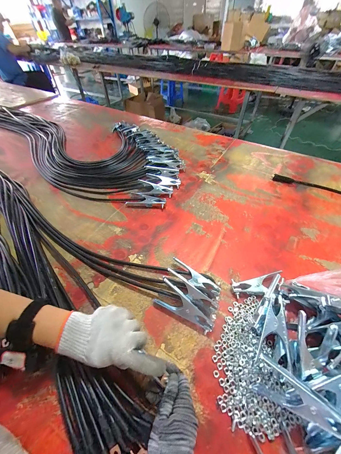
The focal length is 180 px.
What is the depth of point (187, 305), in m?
0.38
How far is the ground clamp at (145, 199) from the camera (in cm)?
64.1
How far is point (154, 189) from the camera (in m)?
0.66
